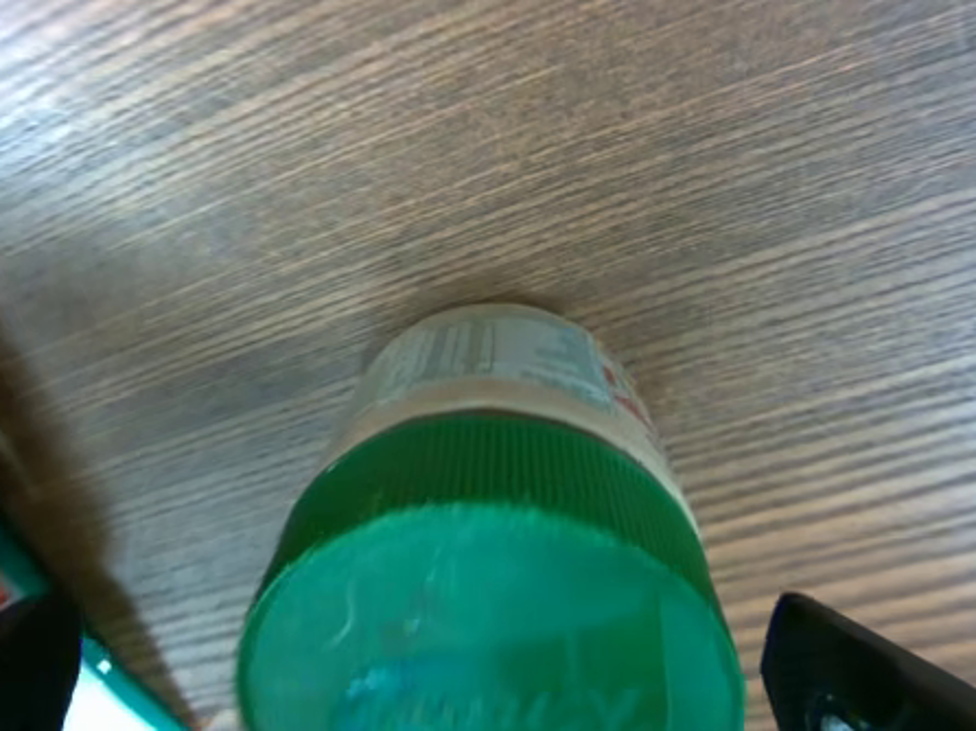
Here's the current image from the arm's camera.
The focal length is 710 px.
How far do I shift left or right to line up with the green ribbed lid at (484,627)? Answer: right 0.8 cm
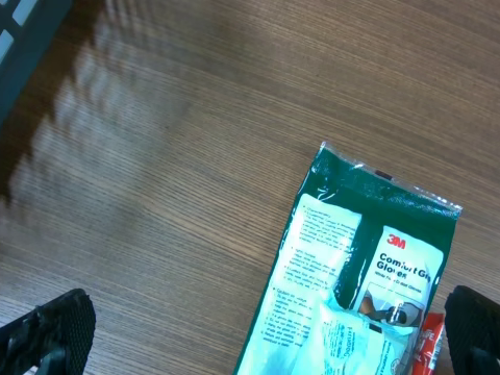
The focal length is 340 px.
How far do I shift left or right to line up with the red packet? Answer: right 11.7 cm
